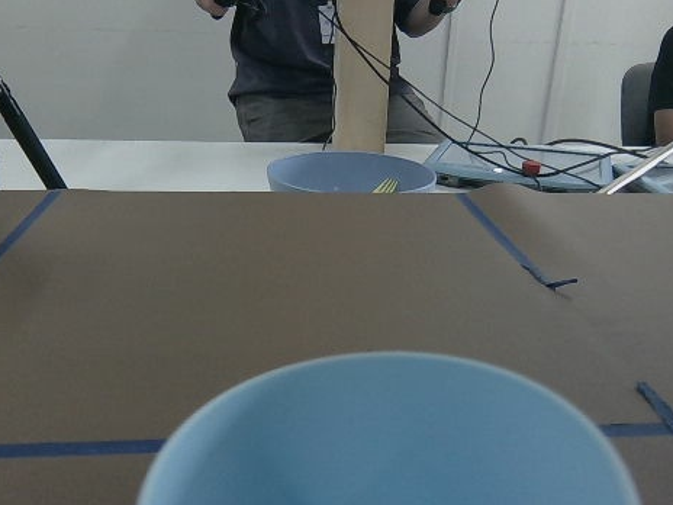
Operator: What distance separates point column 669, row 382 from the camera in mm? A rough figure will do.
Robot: 371
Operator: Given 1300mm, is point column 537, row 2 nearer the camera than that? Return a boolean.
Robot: false
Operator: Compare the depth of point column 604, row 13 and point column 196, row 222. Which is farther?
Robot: point column 604, row 13
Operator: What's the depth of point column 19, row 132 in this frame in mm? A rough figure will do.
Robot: 814
